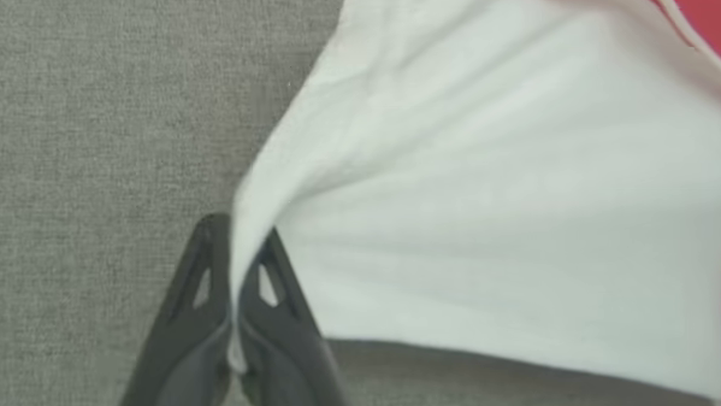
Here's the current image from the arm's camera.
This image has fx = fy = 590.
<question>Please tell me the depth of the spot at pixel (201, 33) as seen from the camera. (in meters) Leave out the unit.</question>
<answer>0.201</answer>
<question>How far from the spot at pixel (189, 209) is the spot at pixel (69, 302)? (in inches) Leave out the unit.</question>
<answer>1.8</answer>
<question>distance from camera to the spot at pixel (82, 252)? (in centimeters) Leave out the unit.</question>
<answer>15.7</answer>
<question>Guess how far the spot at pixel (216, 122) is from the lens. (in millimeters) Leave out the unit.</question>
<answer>188</answer>
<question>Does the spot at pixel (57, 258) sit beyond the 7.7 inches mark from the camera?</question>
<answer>no</answer>
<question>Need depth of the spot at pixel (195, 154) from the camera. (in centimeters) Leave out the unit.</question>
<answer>18.0</answer>
